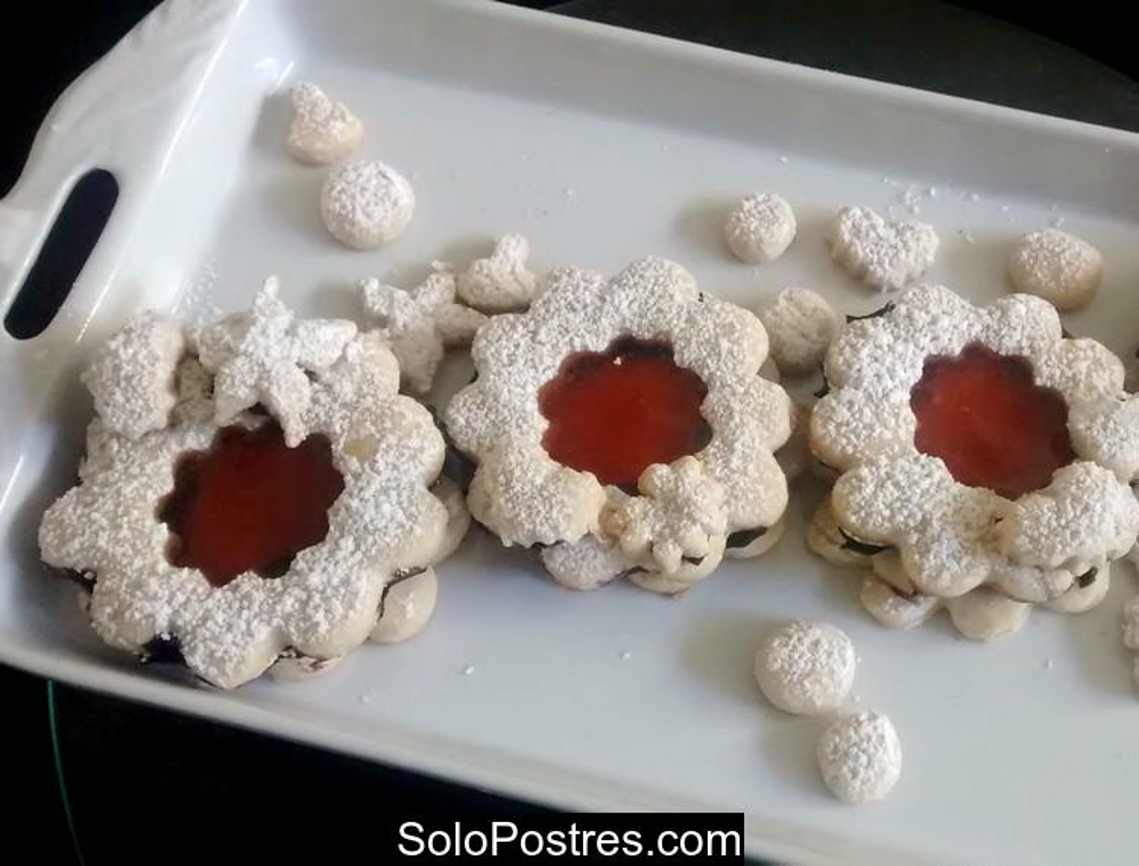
- camera depth of the linzer cookie with jam window at (252, 496): 41 centimetres
- the orange jam center at (249, 503) camera distance: 41 centimetres
- estimated depth of the star-shaped cookie decoration at (269, 360): 41 centimetres
- depth reading for the spot at pixel (814, 499): 42 centimetres
- estimated depth of the spot at pixel (951, 701): 40 centimetres
- the star-shaped cookie decoration at (269, 360)–the linzer cookie with jam window at (252, 496) distance: 3 centimetres
- depth to the spot at pixel (327, 497): 40 centimetres
